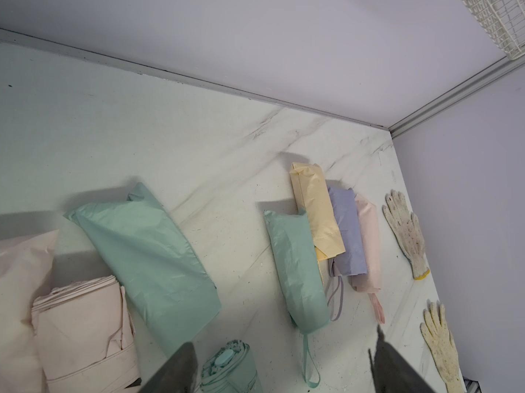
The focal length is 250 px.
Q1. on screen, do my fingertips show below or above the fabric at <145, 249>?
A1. Below.

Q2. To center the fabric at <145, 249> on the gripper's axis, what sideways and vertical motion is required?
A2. 16.7 centimetres left, 7.3 centimetres down.

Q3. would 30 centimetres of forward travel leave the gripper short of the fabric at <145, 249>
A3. No.

